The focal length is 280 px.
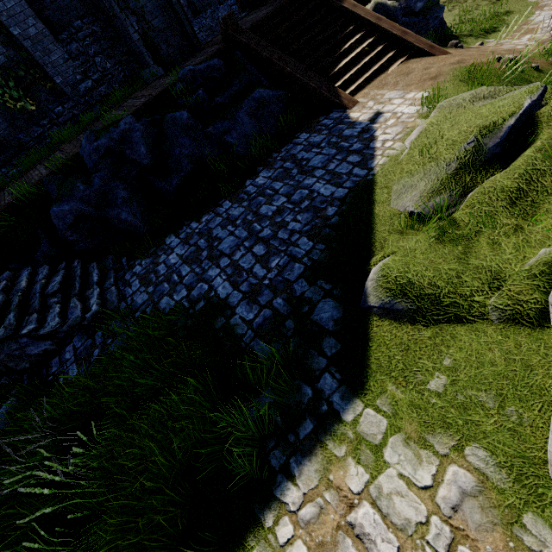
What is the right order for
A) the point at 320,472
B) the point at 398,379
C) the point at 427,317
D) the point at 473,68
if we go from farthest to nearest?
the point at 473,68 → the point at 427,317 → the point at 398,379 → the point at 320,472

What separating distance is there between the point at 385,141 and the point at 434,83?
99.7 inches

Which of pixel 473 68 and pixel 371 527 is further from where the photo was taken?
pixel 473 68

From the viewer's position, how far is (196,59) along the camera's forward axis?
8859 millimetres

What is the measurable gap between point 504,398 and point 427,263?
1.60 metres

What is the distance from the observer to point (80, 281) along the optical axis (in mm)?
6250

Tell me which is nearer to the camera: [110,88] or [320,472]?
[320,472]

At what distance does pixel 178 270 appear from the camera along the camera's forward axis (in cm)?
579

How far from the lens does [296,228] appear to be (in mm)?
5117

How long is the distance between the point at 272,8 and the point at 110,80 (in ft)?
22.6

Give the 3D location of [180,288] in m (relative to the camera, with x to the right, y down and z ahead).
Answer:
(-1.87, 0.24, 5.41)

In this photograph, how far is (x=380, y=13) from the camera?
8.52 m

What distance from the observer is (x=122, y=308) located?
5.78 meters

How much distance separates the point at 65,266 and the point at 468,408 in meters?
8.10

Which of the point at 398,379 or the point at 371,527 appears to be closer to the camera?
the point at 371,527

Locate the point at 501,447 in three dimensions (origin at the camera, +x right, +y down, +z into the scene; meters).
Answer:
(1.83, 1.39, 2.24)

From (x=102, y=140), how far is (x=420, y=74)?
7922mm

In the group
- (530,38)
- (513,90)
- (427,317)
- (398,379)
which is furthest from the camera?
(530,38)

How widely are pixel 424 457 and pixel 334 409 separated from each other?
893 millimetres

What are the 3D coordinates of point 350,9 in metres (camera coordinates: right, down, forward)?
(2.23, -7.99, 8.26)

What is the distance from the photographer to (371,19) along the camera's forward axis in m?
8.09

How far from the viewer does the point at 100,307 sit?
5.65 meters

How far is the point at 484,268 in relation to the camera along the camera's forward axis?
3.09 meters
